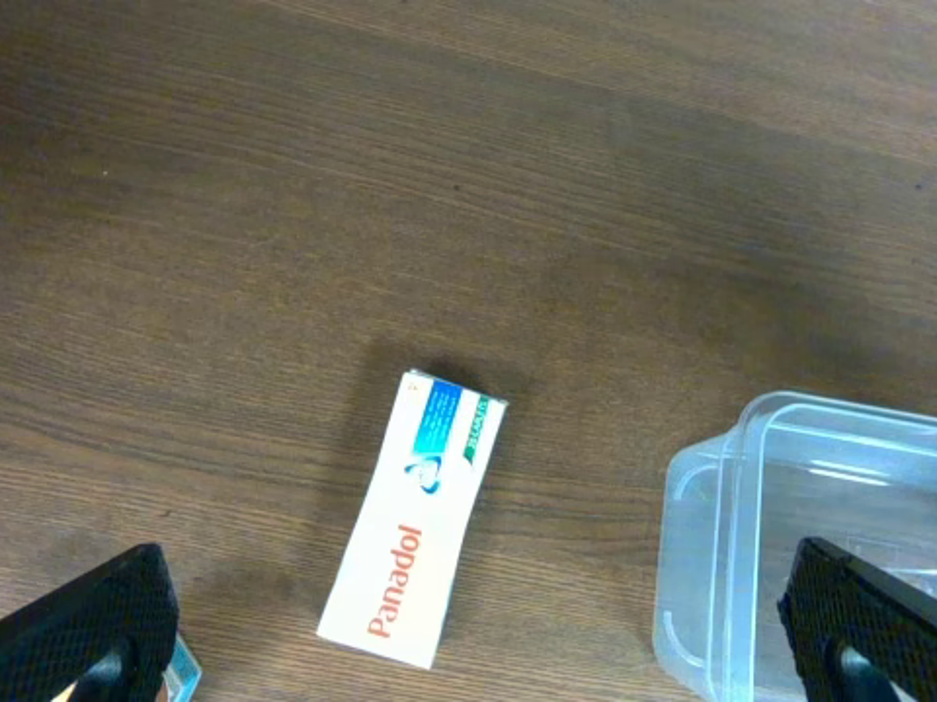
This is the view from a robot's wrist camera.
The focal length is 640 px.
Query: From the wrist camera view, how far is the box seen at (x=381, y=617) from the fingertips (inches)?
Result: 7.7 inches
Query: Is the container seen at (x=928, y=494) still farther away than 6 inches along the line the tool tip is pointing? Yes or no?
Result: Yes
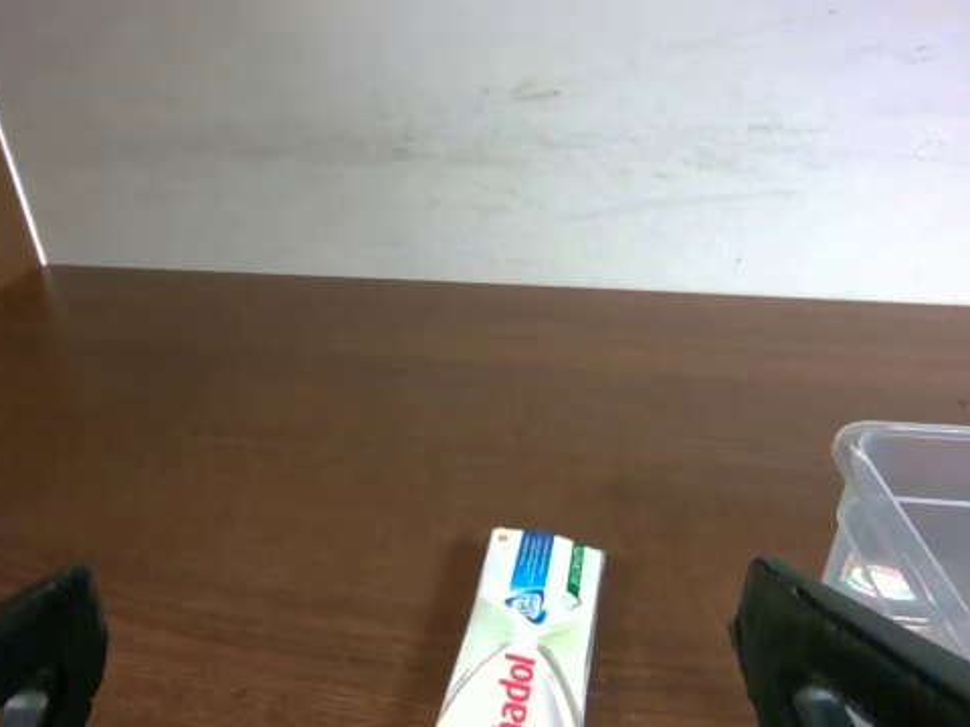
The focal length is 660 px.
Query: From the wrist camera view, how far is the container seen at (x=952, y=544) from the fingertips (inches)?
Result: 10.9 inches
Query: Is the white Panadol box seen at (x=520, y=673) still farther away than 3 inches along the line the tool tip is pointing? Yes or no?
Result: Yes
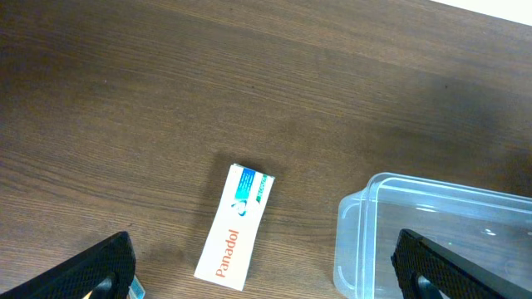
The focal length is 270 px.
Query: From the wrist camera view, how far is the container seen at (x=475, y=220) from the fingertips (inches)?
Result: 15.2 inches
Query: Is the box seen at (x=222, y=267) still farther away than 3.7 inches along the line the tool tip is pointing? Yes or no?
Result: Yes
